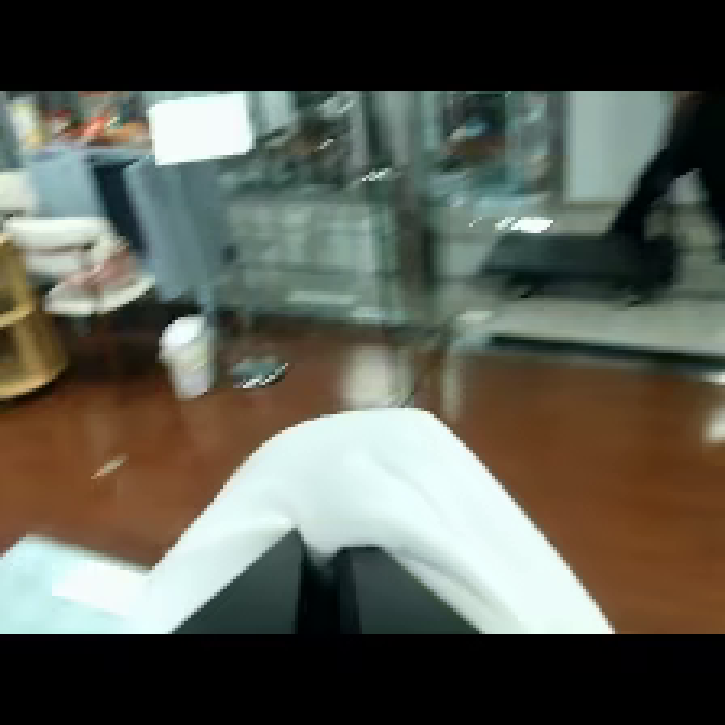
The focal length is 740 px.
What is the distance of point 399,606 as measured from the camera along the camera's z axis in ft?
0.47
